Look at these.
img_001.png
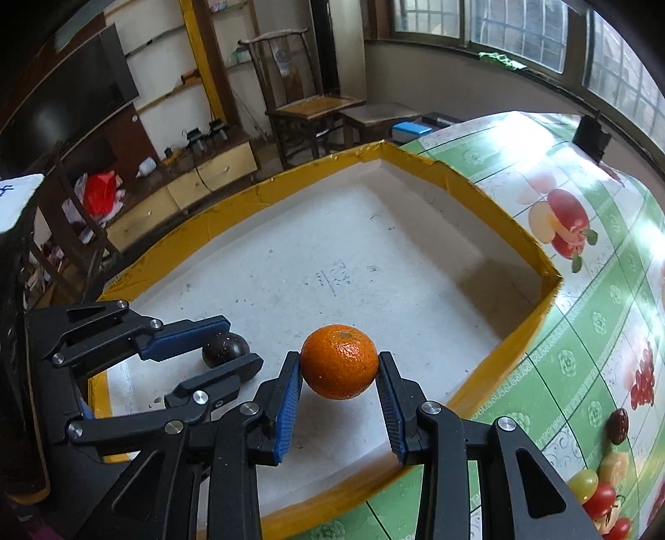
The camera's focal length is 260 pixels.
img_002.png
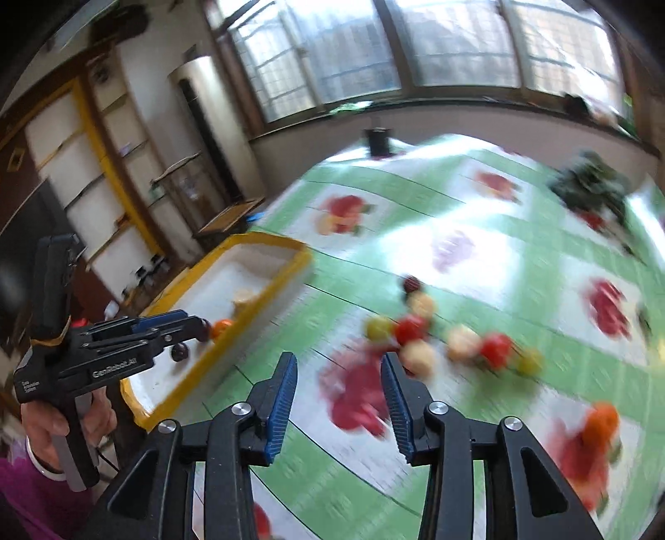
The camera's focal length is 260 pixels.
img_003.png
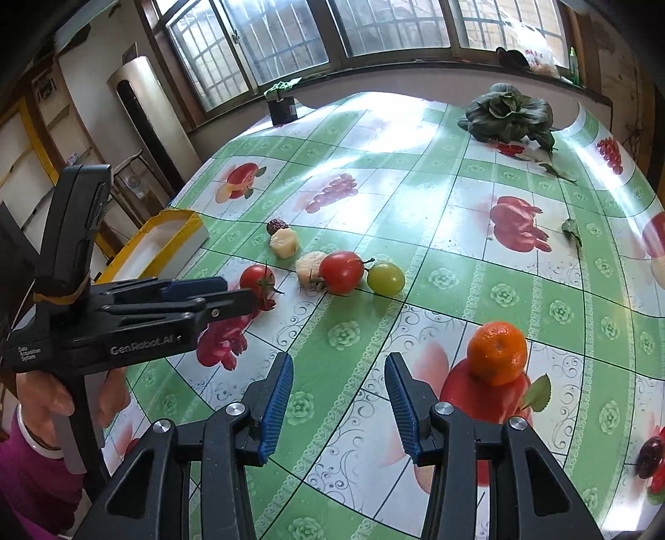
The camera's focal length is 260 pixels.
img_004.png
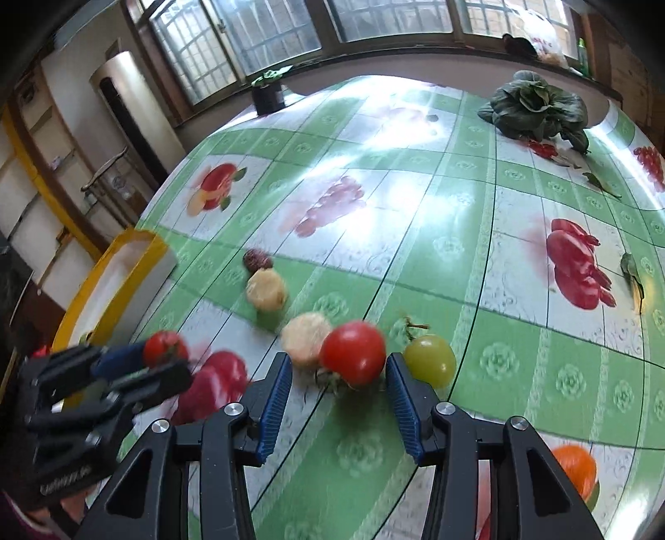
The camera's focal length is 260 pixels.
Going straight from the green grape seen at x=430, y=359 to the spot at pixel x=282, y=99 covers 48 cm.
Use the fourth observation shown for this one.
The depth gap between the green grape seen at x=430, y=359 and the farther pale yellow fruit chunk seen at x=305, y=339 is 3 cm.
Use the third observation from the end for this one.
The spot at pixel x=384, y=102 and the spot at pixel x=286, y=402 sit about 150 cm from each other.
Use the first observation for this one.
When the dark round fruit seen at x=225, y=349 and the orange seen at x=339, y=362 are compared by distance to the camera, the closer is the orange.
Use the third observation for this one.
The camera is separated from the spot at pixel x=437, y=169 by 28 cm.
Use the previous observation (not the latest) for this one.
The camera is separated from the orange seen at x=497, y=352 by 11 cm.
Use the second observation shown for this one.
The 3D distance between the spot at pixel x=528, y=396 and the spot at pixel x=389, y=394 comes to 15 cm.
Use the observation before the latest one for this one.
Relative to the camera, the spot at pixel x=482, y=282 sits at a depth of 17 cm.
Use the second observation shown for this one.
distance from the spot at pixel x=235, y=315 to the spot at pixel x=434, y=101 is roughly 128 cm
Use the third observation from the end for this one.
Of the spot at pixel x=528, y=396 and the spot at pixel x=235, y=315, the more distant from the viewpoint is the spot at pixel x=235, y=315.
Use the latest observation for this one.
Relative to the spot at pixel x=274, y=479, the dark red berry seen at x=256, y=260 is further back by 8 cm.
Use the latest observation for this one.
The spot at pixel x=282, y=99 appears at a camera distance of 36 cm.
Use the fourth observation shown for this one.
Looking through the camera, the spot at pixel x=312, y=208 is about 23 cm away.
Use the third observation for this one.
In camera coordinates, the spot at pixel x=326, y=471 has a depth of 12 cm.
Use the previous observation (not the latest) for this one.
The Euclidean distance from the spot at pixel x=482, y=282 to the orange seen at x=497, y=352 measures 7 cm.
